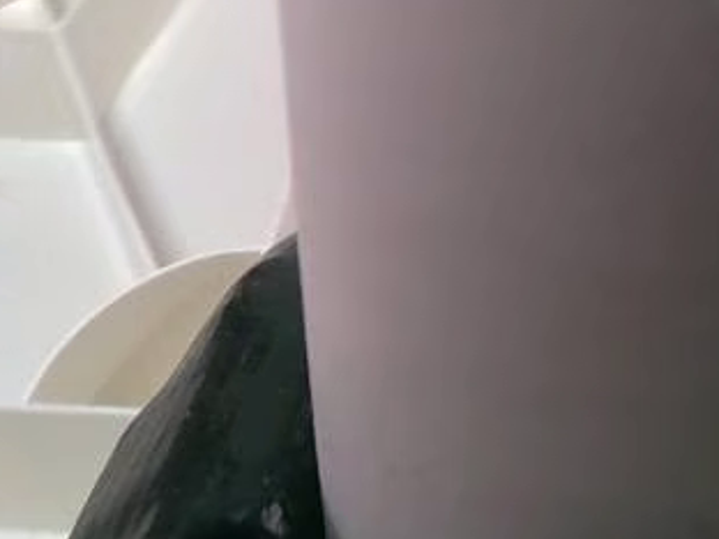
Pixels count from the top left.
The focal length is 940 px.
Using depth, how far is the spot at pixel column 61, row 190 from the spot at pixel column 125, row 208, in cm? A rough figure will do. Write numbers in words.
two centimetres
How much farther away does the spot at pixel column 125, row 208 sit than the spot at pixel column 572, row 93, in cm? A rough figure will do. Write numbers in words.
seventeen centimetres
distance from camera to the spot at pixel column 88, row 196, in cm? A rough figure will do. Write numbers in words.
twenty-two centimetres
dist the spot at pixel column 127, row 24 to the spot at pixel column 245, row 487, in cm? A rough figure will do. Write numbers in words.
twenty-five centimetres
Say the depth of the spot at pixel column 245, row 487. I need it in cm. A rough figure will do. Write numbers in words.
six centimetres
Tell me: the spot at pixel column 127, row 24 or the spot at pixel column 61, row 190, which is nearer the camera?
the spot at pixel column 61, row 190
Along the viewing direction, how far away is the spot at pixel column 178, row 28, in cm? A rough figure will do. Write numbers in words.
twenty-eight centimetres
